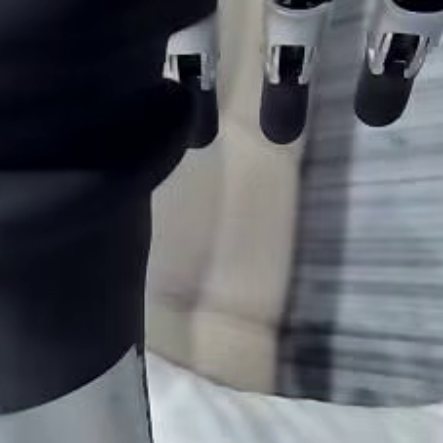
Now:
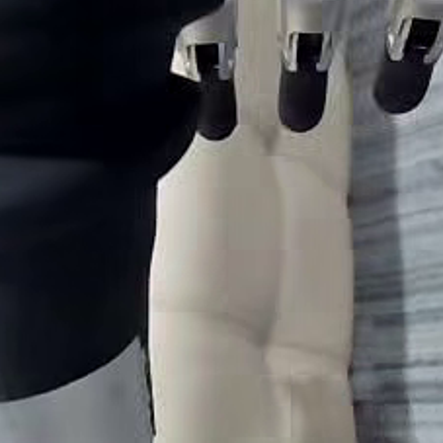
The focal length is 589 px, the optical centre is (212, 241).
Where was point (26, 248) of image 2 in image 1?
on the gripper
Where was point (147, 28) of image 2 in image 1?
on the gripper
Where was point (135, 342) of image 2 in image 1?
on the gripper
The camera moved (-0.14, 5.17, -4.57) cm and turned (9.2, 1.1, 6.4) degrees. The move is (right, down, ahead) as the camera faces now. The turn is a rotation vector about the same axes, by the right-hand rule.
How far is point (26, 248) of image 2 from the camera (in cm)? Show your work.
Same point in image 1: it moves with the camera, so can't triangulate
Depth ≈ 5.8 cm
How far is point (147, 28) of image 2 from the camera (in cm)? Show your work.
Same point in image 1: it moves with the camera, so can't triangulate
Depth ≈ 5.5 cm
